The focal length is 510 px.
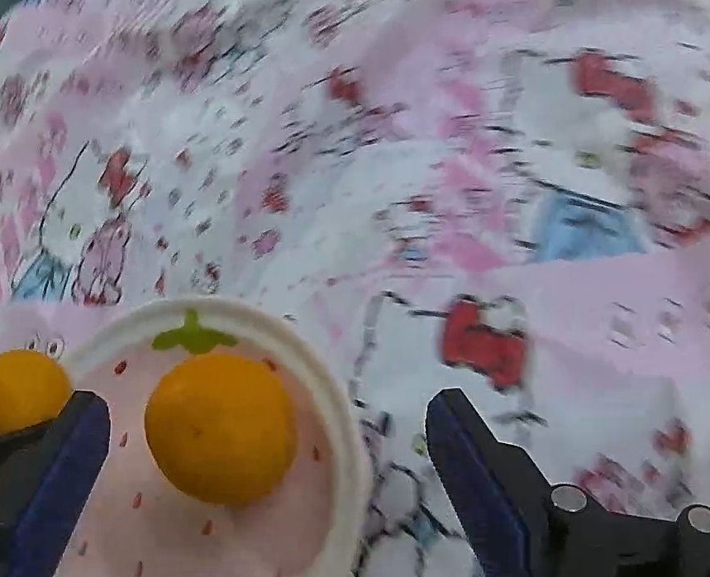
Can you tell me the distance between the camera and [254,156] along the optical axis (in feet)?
0.907

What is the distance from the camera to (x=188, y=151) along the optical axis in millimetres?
305

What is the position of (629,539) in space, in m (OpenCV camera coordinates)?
(0.049, 0.042, 0.071)

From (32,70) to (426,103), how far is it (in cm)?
38.5

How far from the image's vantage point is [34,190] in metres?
0.340

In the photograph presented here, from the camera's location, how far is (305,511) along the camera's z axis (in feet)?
0.657

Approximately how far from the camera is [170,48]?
0.354m

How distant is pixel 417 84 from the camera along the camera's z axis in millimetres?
288

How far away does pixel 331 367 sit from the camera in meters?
0.225

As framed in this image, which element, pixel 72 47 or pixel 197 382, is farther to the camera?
pixel 72 47

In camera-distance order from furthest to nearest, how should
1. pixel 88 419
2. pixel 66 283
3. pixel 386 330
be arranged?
pixel 66 283 → pixel 386 330 → pixel 88 419

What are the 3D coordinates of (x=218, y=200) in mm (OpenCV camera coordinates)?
(-76, -50, 278)

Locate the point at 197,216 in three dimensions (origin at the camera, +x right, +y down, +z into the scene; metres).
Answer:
(-0.089, -0.041, 0.281)

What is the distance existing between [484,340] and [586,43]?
185mm

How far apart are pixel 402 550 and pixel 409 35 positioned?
0.922ft

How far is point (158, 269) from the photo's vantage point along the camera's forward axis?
11.05 inches

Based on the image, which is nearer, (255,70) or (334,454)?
(334,454)

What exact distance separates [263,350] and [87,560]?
0.147m

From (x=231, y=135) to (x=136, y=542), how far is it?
0.792 ft

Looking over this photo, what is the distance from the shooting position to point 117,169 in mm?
328

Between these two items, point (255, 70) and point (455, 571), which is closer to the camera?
point (455, 571)

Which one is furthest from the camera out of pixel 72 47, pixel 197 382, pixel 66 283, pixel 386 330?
pixel 72 47

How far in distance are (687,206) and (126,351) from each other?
291 millimetres
